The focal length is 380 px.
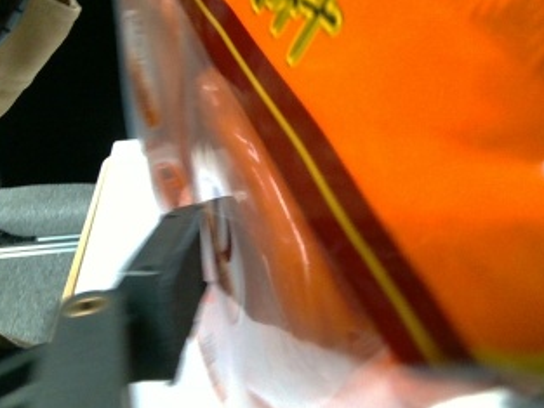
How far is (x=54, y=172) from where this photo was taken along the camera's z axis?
144.3cm

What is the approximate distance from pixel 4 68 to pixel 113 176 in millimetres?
156

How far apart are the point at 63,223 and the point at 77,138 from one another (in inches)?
12.47

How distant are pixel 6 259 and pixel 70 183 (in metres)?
0.400

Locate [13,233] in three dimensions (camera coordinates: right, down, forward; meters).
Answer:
(-0.886, 0.101, 1.276)

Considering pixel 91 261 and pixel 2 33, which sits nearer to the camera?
pixel 2 33

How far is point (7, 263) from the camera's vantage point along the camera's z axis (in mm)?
1169

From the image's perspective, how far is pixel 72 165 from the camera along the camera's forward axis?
1442 mm

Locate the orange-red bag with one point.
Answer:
(423, 171)

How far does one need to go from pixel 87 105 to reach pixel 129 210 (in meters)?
1.163

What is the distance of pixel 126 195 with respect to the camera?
35.6cm

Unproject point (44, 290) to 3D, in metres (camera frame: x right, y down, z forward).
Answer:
(-0.666, 0.255, 1.093)

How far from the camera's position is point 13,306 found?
1045mm

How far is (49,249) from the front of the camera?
1229 millimetres

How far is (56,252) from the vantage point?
121.8 centimetres

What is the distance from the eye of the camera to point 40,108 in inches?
50.99

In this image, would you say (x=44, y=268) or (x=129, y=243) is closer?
(x=129, y=243)
